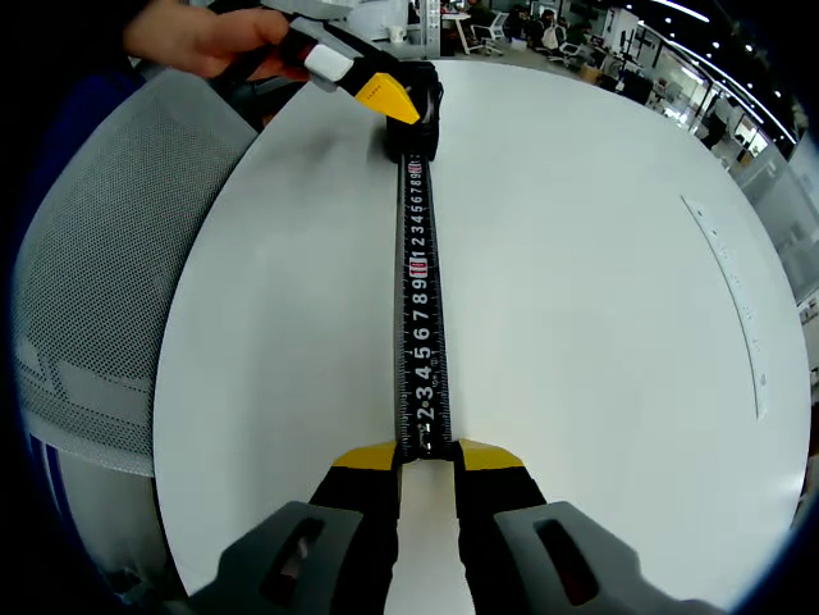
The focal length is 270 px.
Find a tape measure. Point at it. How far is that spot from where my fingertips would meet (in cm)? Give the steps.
Where the fingertips would meet: at (428, 439), depth ≈ 12.5 cm
Tape measure: at (425, 429), depth ≈ 11.4 cm
Ahead = object depth - fingertip depth = 11.4 - 12.5 = -1.1 cm
Right of the fingertips ≈ -0.2 cm
Down from the fingertips ≈ -1.0 cm
Total distance = sqrt(ahead^2 + right^2 + down^2) = sqrt((-1.1)^2 + (-0.2)^2 + (-1.0)^2) = 1.5 cm
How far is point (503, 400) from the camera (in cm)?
13.5
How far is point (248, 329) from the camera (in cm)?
15.6
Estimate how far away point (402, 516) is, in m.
0.112
